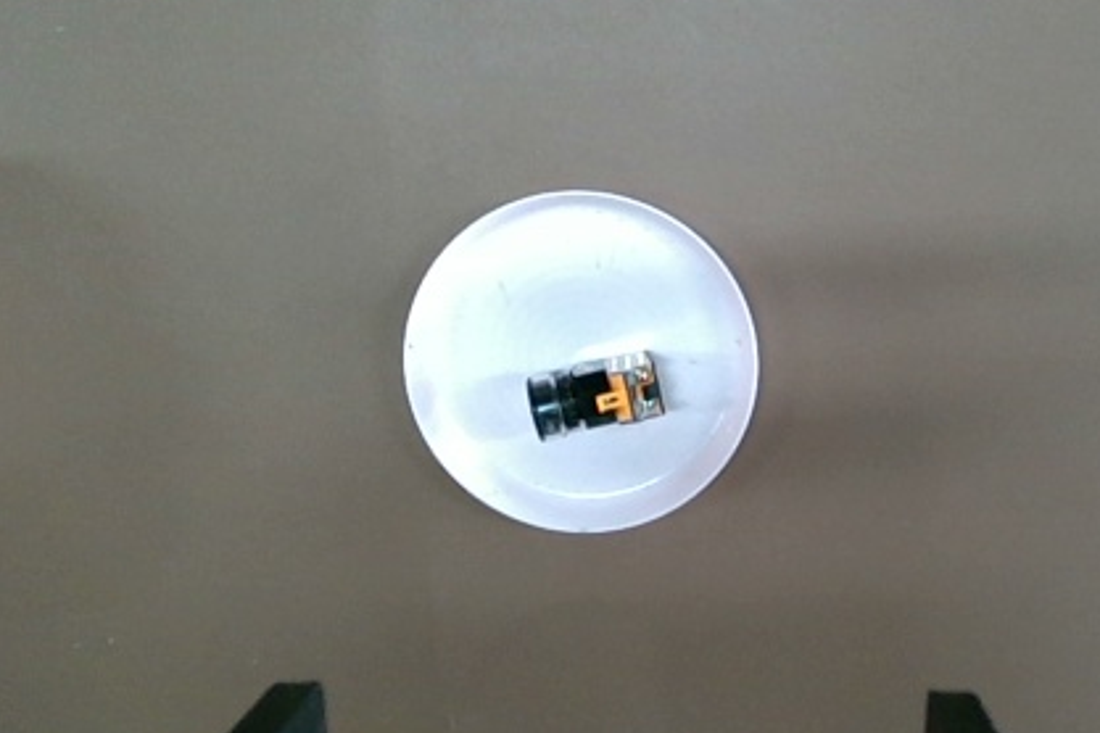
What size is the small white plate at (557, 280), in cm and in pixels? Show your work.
Real size: about 18.6 cm
Edges: (404, 362), (758, 362)
Size in the image = 758 - 404 = 354 px
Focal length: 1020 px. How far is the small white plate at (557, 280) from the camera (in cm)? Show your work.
Depth = focal length * real size / size in the image = 1020 * 18.6 / 354 = 53.6 cm
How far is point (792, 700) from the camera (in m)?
0.599
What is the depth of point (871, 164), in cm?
53.1
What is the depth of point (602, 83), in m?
0.520
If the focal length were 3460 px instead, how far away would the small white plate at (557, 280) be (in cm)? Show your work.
Depth = focal length * real size / size in the image = 3460 * 18.6 / 354 = 181.8 cm
